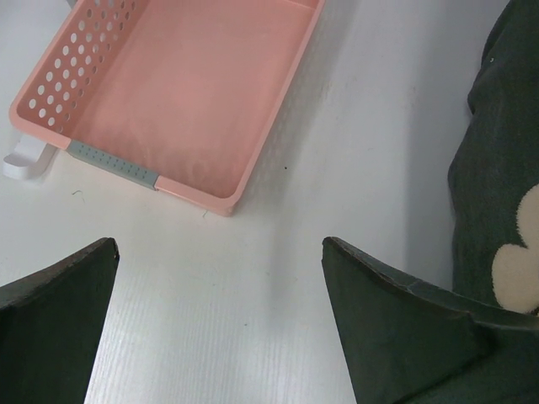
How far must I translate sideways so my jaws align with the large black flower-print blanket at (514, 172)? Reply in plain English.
Compared with the fingertips, the large black flower-print blanket at (514, 172) sits off to the side by 18.3 centimetres to the right.
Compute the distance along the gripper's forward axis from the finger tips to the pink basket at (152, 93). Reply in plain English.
The approach-axis offset between the TCP and the pink basket at (152, 93) is 25.9 centimetres.
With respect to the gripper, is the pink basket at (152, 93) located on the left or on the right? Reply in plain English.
With the gripper as reference, the pink basket at (152, 93) sits to the left.
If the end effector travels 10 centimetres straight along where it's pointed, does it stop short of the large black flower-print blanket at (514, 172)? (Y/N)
N
